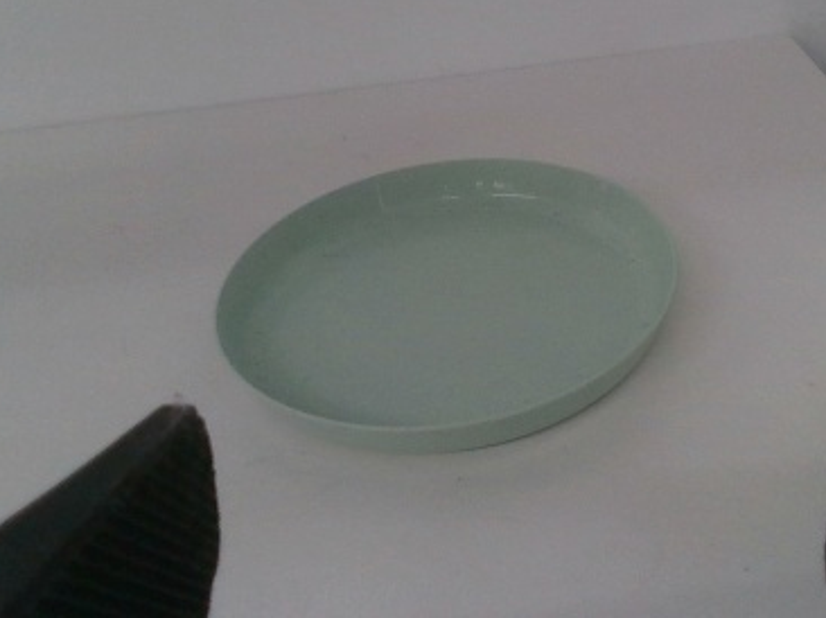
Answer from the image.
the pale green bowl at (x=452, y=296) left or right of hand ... left
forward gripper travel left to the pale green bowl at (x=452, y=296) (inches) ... 11.5
